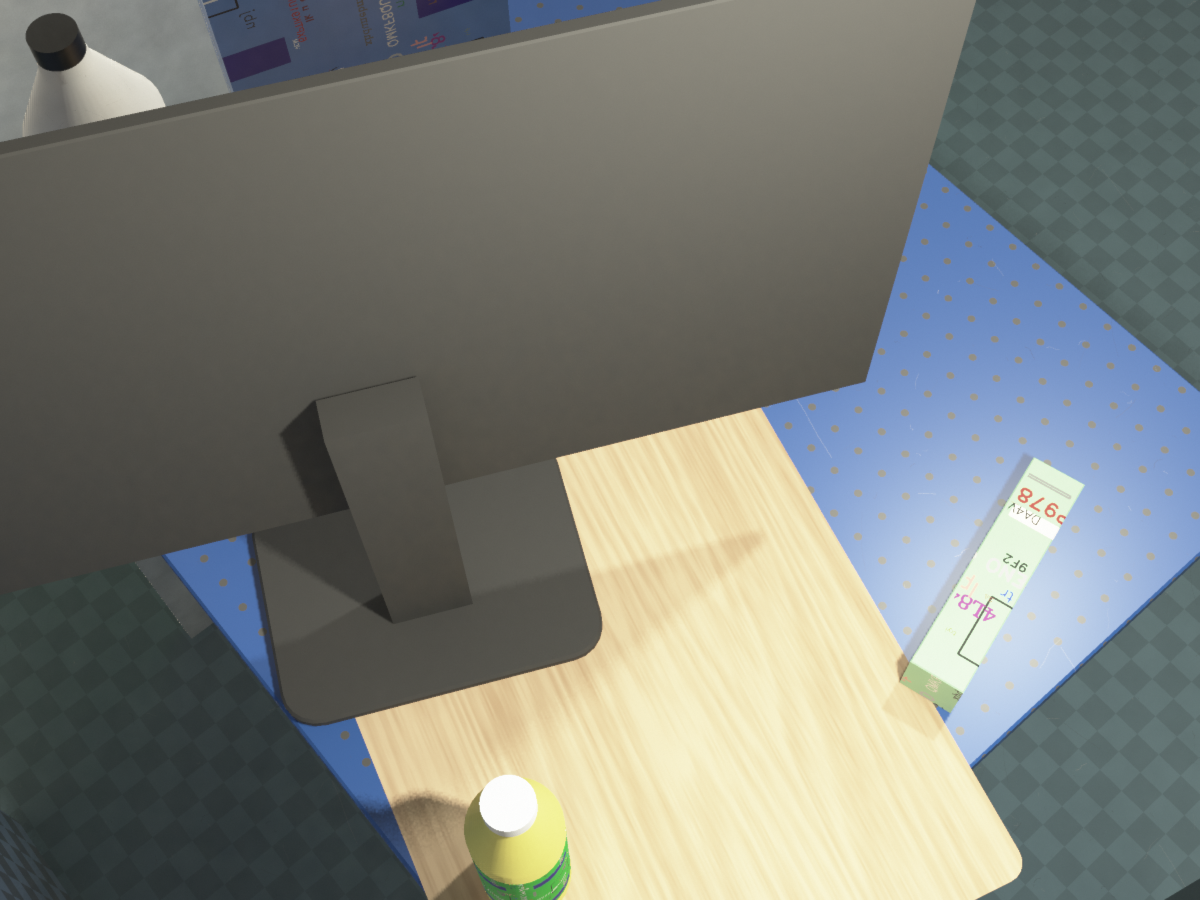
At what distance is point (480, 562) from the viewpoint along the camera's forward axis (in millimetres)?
1052

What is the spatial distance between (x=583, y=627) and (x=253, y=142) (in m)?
0.495

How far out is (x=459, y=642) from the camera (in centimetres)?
102.6

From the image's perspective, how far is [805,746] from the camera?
1001mm

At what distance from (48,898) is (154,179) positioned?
1.308 meters

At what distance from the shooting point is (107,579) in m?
2.007

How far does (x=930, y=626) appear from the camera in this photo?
103.7 cm

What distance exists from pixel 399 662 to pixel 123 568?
111.0 centimetres

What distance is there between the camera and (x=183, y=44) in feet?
4.027

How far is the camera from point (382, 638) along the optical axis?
1.028 m

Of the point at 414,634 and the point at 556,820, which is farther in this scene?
the point at 414,634

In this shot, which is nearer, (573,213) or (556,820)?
(573,213)

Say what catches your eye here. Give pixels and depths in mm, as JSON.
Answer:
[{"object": "bottle", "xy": [518, 840], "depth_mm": 822}, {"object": "monitor", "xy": [457, 289], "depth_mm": 749}]

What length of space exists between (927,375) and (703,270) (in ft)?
1.256

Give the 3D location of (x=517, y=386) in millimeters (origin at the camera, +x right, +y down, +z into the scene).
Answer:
(-46, -35, 848)

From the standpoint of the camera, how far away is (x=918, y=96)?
711mm

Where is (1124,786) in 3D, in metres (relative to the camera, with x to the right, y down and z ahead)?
(0.641, 0.411, 1.867)
